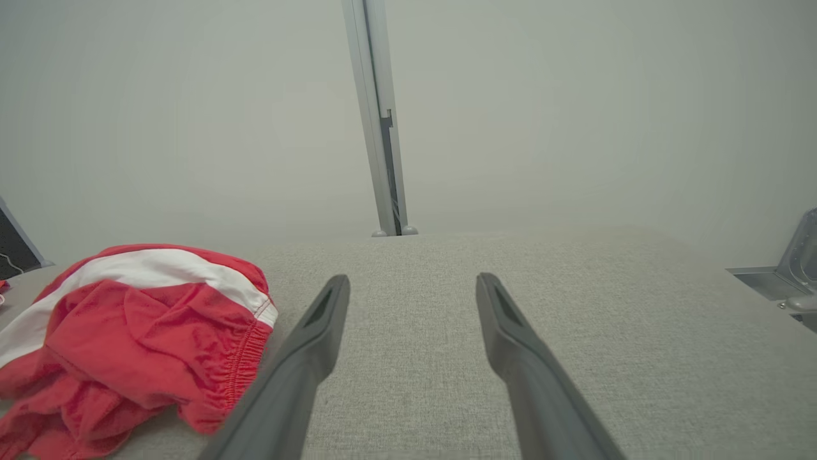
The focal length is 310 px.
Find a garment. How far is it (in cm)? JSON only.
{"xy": [137, 339], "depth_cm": 19.0}
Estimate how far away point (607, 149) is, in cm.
64.0
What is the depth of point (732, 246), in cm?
72.2
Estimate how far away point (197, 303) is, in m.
0.207
